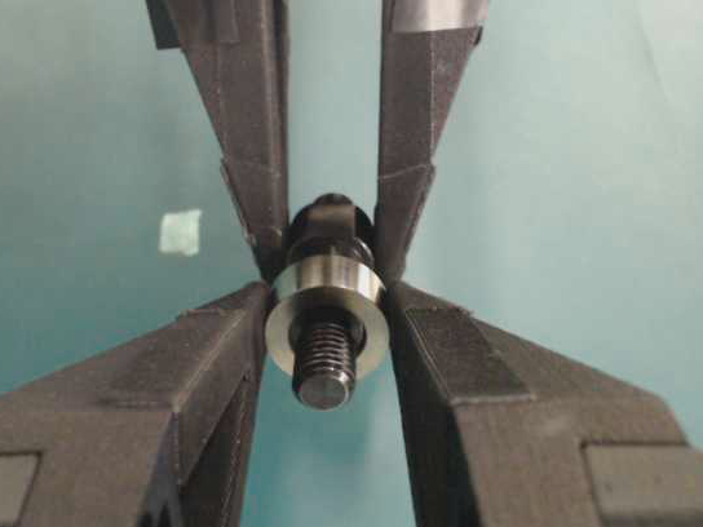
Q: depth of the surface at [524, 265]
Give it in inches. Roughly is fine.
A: 10
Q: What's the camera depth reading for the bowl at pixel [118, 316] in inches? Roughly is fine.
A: not in frame
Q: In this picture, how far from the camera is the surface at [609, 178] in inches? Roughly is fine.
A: 11
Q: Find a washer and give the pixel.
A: [326, 300]
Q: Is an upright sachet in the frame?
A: no
